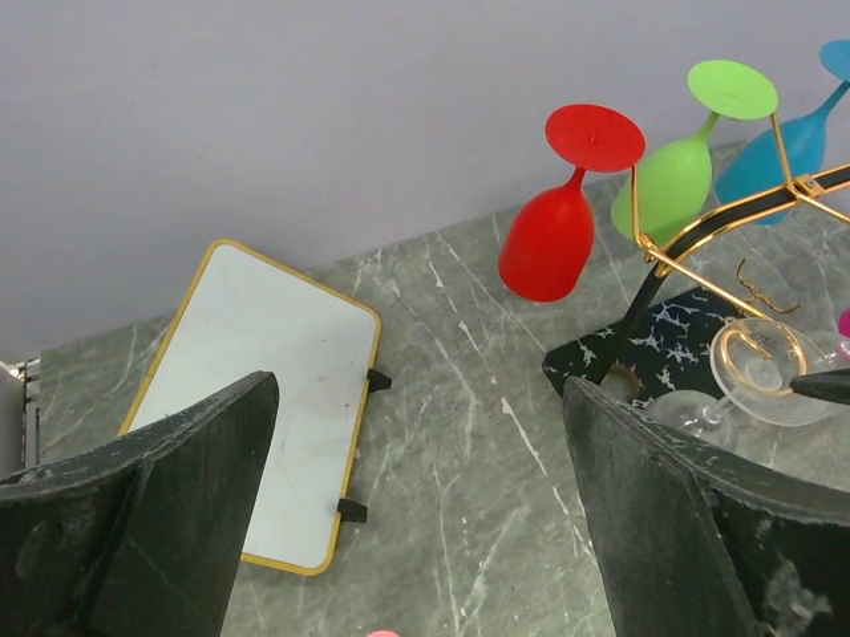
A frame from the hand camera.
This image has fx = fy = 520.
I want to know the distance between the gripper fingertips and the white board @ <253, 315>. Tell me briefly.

Right now, the white board @ <253, 315> is 43 cm from the gripper tips.

